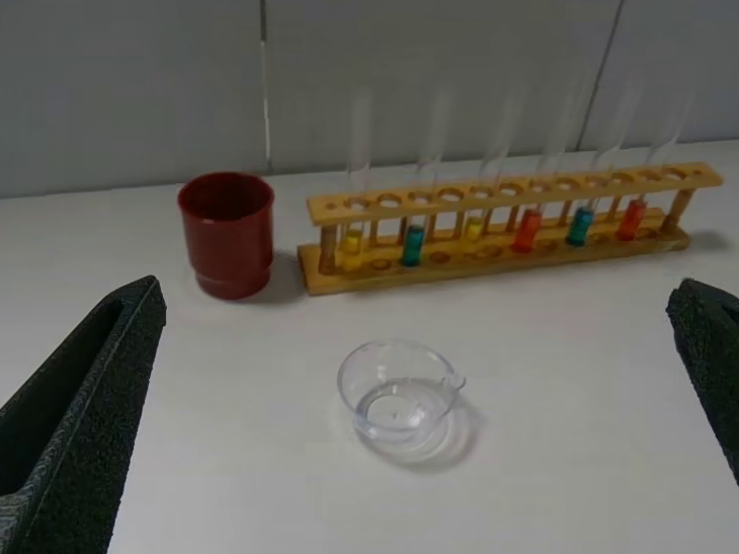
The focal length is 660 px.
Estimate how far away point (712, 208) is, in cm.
73.2
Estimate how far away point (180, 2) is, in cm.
61.4
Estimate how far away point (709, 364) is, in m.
0.111
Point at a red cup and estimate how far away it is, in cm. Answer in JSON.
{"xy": [224, 198], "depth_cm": 59.3}
